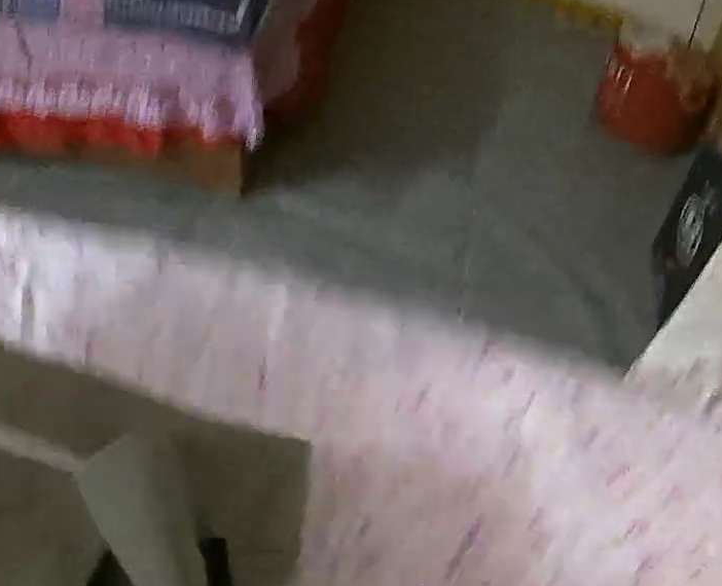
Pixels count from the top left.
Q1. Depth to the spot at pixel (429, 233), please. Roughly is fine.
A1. ~51 in.

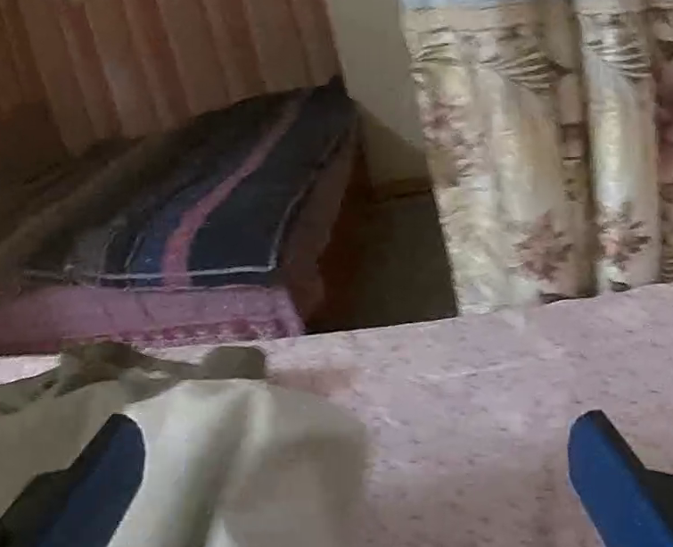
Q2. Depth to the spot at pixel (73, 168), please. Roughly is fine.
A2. ~113 in.

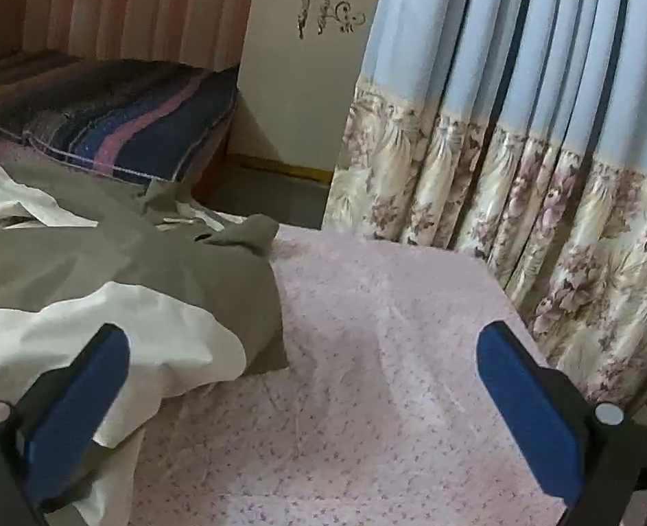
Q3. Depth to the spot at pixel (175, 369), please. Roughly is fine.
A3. ~8 in.

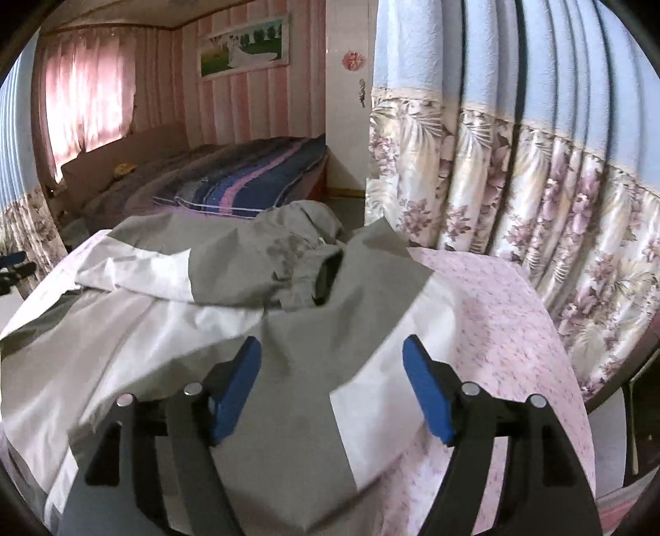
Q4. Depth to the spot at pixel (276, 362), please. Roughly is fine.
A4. ~8 in.

